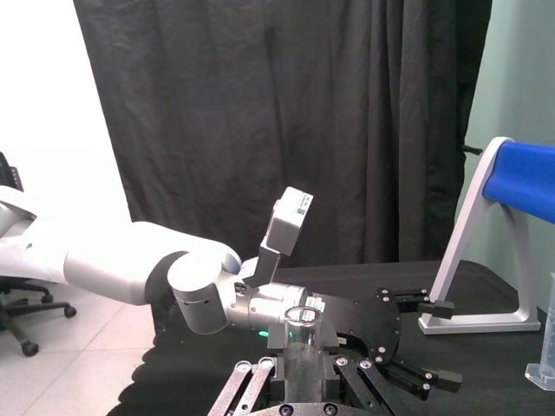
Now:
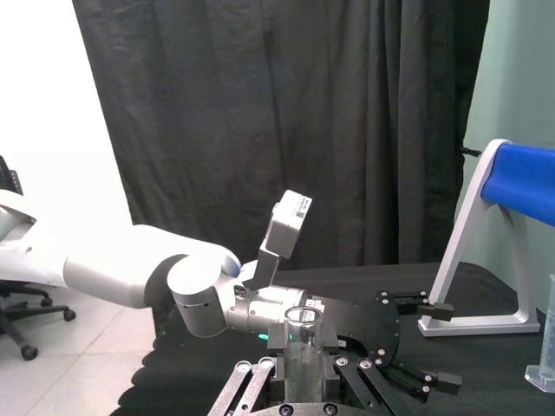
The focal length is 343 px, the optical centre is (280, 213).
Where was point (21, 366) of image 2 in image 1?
[21, 362]
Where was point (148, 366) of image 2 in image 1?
[148, 362]
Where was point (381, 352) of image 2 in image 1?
[381, 349]
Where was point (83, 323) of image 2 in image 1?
[84, 320]
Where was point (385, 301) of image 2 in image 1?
[386, 298]
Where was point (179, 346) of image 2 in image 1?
[180, 343]
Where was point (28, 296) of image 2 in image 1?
[28, 293]
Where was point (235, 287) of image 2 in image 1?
[235, 284]
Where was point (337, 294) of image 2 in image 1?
[338, 291]
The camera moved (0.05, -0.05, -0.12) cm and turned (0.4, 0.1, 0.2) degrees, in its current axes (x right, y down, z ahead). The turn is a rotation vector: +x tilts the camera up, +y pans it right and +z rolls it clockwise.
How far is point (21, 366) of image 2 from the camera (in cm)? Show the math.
Match in image 1: (21, 362)
Lens distortion: small
Corrected for the turn = (21, 362) rotated by (-0.4, -0.1, -0.2) degrees = (20, 366)
Disparity in x = 20 - 21 = -1 px, too small to triangulate
Depth ≈ 157.5 cm
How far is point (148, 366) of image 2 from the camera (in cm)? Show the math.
Match in image 1: (148, 362)
Lens distortion: small
Corrected for the turn = (148, 362) rotated by (-0.4, -0.1, -0.2) degrees = (147, 365)
Disparity in x = 147 - 148 = -1 px, too small to triangulate
Depth ≈ 47.7 cm
